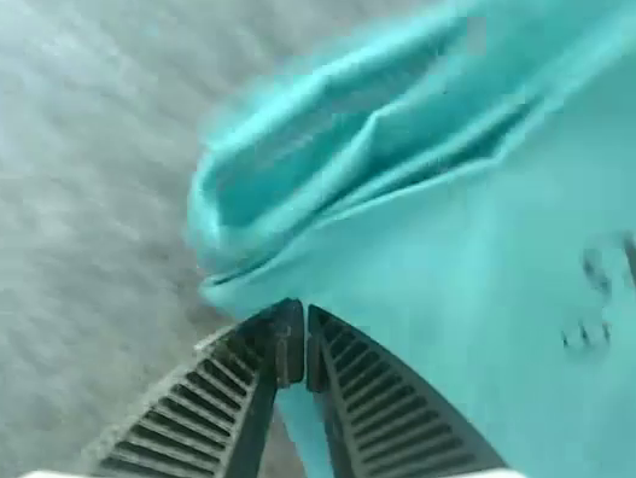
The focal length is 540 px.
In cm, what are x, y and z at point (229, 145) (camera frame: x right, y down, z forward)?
(-2.2, -2.3, 13.7)

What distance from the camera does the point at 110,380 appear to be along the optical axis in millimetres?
161

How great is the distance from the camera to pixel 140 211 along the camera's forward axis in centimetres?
14.5

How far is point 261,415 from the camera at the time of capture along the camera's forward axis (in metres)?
0.11

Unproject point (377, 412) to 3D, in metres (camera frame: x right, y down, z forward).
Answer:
(0.010, 0.030, 0.096)

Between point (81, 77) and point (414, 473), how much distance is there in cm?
11.6

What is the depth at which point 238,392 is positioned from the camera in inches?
4.01

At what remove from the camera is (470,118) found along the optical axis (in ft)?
0.44

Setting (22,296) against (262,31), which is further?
(22,296)

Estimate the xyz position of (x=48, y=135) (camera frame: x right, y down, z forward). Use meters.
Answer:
(-0.067, -0.026, 0.139)

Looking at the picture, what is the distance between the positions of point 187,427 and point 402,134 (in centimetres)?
8.2

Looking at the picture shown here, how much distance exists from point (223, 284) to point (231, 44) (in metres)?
0.06

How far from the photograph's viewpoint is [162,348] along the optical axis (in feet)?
0.52

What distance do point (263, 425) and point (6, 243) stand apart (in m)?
0.09

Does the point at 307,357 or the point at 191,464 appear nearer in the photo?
the point at 191,464

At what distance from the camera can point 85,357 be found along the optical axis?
6.25 inches

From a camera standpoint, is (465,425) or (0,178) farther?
(0,178)

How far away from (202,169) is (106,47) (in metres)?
0.04

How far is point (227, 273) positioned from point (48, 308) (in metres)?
0.05

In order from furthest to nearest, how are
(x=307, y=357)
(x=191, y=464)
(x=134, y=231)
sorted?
1. (x=134, y=231)
2. (x=307, y=357)
3. (x=191, y=464)

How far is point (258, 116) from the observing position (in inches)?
5.33

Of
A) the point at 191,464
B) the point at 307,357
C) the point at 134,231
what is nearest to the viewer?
the point at 191,464

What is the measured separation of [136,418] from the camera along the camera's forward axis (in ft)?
0.30
